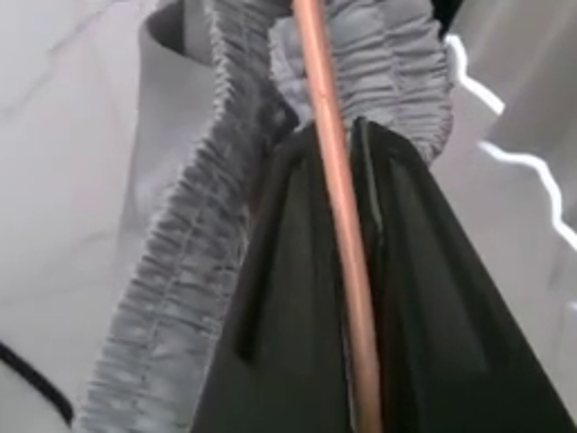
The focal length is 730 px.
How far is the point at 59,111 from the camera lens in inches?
57.91

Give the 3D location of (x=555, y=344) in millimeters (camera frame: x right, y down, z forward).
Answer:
(491, 235, 1366)

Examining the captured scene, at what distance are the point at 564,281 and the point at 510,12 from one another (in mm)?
572

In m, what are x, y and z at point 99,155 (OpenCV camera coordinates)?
(-0.380, -0.123, 1.439)

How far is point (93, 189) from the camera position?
138.5cm

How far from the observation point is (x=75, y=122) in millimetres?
1465

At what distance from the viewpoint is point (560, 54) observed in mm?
1366

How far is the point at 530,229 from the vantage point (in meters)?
1.50

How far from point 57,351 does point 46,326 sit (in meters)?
0.05

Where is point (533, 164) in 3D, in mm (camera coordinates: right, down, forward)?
(523, -113, 1563)

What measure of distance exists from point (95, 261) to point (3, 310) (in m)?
0.18

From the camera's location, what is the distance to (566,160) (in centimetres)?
148.6

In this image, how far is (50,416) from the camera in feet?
3.67

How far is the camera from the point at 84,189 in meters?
1.38

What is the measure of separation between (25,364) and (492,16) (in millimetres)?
1176

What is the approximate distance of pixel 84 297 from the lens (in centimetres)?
124.9

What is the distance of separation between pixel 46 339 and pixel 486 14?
1.14m
